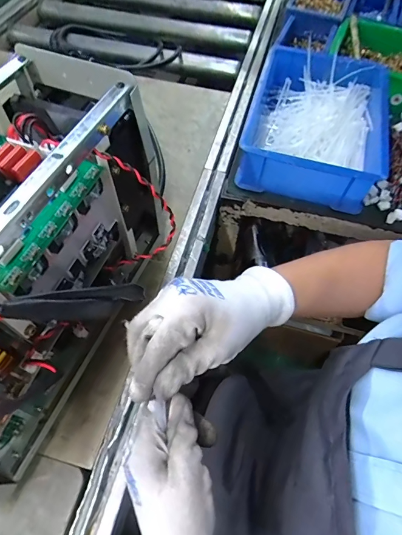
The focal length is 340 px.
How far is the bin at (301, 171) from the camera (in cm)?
57.1
